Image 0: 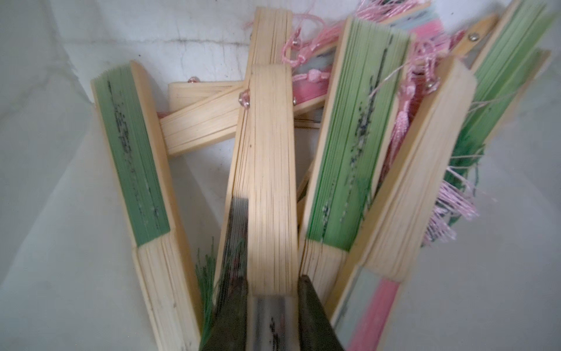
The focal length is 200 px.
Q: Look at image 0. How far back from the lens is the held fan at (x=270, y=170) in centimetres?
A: 9.9
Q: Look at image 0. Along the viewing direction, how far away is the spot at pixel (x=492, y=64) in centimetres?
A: 10.3
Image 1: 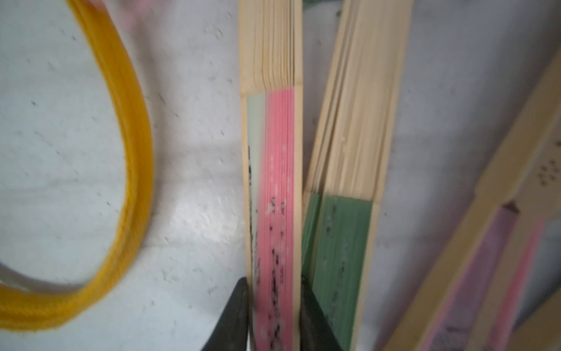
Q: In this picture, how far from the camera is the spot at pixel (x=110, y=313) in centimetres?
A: 10.6
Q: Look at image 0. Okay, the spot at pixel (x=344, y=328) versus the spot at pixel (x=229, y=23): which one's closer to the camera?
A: spot at pixel (x=344, y=328)
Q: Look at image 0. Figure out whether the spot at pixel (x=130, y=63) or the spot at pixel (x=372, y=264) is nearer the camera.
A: spot at pixel (x=372, y=264)
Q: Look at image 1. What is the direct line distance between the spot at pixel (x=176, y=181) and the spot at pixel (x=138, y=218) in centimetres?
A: 2.3
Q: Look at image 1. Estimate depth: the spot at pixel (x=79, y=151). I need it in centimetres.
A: 9.6
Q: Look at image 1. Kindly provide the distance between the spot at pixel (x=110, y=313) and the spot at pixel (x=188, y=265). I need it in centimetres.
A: 5.4
